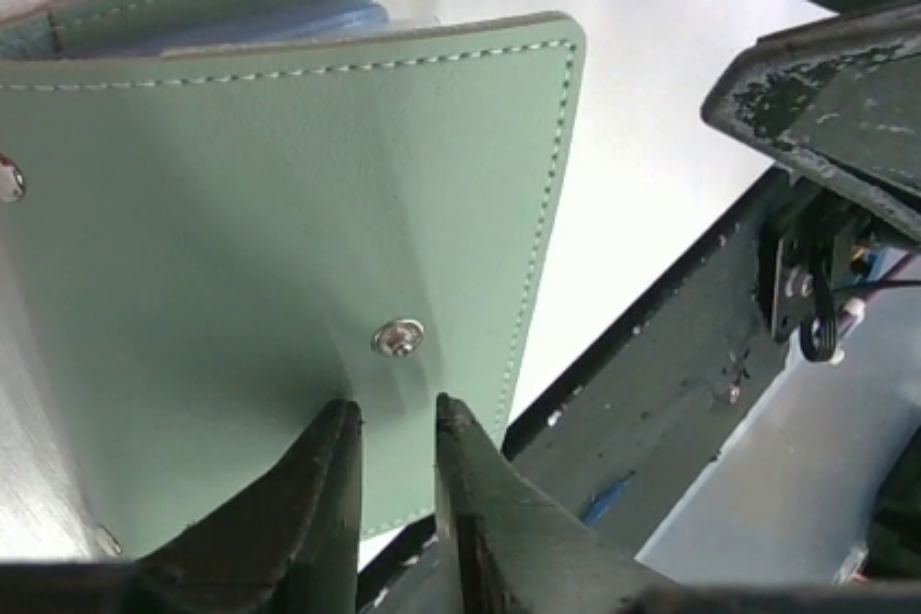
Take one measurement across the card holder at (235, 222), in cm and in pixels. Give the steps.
Actual span ≈ 8.3 cm
Edge pixels: (31, 318), (562, 175)
Span in pixels = √((562 - 31)² + (318 - 175)²) = 550 px
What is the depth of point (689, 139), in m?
0.27
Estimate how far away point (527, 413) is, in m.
0.26
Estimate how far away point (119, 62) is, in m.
0.10
